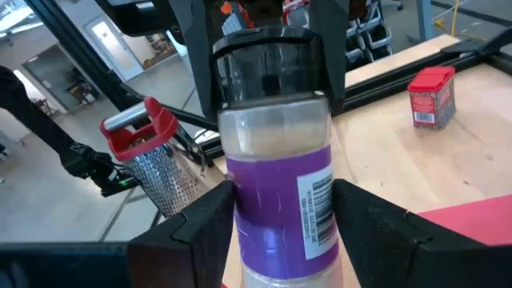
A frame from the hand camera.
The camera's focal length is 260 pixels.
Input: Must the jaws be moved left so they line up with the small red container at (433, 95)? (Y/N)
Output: N
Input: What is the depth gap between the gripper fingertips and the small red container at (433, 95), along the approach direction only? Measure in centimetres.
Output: Only counting the approach direction, the small red container at (433, 95) is forward of the fingertip plane by 29.2 centimetres.
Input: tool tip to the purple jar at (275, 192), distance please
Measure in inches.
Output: The gap from the gripper tips to the purple jar at (275, 192) is around 0.8 inches.
